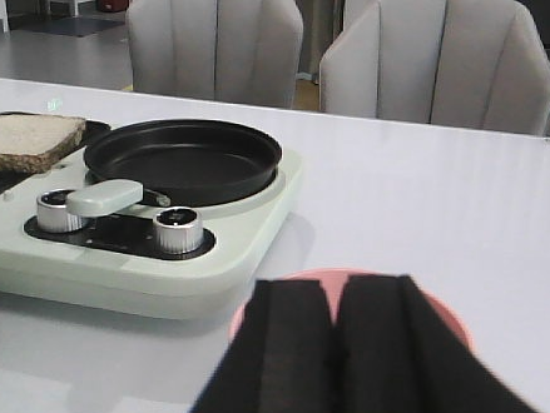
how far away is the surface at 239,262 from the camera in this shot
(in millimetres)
Its depth is about 408 millimeters.
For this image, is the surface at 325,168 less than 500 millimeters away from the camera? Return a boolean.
false
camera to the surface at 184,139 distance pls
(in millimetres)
600 millimeters, roughly.
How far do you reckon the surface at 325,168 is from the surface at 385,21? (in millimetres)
They're about 696 millimeters apart.
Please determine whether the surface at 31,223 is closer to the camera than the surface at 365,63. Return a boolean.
true
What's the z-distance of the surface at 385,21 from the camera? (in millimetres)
1291 millimeters or so.
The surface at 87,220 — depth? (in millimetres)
Around 441 millimeters.
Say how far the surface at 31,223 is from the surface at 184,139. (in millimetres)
Straight line: 191 millimeters.
